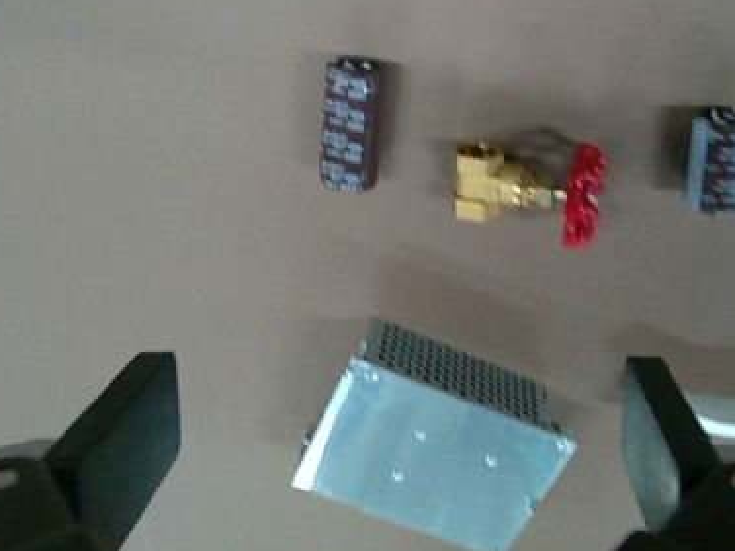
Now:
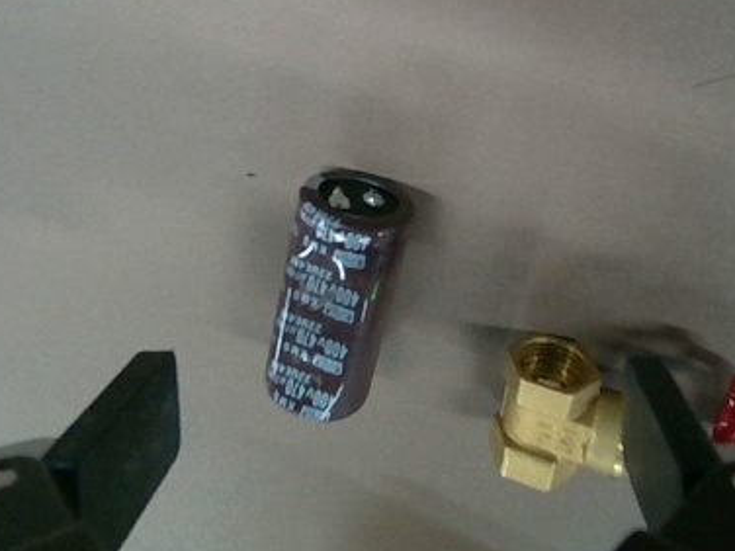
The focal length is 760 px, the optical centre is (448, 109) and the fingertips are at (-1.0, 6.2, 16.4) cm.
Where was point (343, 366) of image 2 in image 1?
[361, 158]
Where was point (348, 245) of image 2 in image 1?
[355, 86]
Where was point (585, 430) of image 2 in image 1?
[497, 182]
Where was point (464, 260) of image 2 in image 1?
[423, 101]
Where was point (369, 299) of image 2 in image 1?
[370, 117]
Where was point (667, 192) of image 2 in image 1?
[531, 47]
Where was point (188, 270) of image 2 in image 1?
[269, 125]
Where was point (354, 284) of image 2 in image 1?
[361, 109]
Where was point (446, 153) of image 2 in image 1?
[405, 39]
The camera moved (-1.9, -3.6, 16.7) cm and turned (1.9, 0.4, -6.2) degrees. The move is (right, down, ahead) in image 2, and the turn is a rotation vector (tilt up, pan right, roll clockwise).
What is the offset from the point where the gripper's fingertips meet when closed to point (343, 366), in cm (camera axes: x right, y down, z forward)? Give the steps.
Same point in image 1: (361, 158)
Lens distortion: small
With the camera's turn undone = (361, 158) rotated by (-1.9, -0.4, 6.2) degrees = (349, 173)
Parallax in y = 173 − 366 = -193 px
Pixels from centre = 173 − 109 = 64 px
Depth = (focal length × move down − pixels from centre × move ahead) ÷ parallax = (760 × (-3.6) − 64 × 16.7) ÷ (-193) = (-2736 − 1068.8) ÷ (-193) = -3804.8 ÷ (-193) = 19.7 cm
Right of the camera = (x − centre x) × depth ÷ focal length = (343 − 448) × 19.7 ÷ 760 = -2.7 cm
Down from the camera = (y − centre y) × depth ÷ focal length = (366 − 109) × 19.7 ÷ 760 = 6.7 cm
Offset = (right, down, depth) − fingertips = (-2.7, 6.7, 19.7) − (-1.0, 6.2, 16.4) = (-1.7, 0.5, 3.3) cm
Between the fingers? no
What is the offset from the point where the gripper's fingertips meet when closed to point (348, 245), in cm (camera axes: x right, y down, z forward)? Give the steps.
Same point in image 1: (355, 86)
Lens distortion: small
With the camera's turn undone = (355, 86) rotated by (-1.9, -0.4, 6.2) degrees = (351, 101)
Parallax in y = 101 − 245 = -144 px
Pixels from centre = 101 − 109 = -8 px
Depth = (focal length × move down − pixels from centre × move ahead) ÷ parallax = (760 × (-3.6) − (-8) × 16.7) ÷ (-144) = (-2736 − (-133.6)) ÷ (-144) = -2602.4 ÷ (-144) = 18.1 cm
Right of the camera = (x − centre x) × depth ÷ focal length = (348 − 448) × 18.1 ÷ 760 = -2.4 cm
Down from the camera = (y − centre y) × depth ÷ focal length = (245 − 109) × 18.1 ÷ 760 = 3.2 cm
Offset = (right, down, depth) − fingertips = (-2.4, 3.2, 18.1) − (-1.0, 6.2, 16.4) = (-1.4, -3.0, 1.7) cm
Between the fingers? no
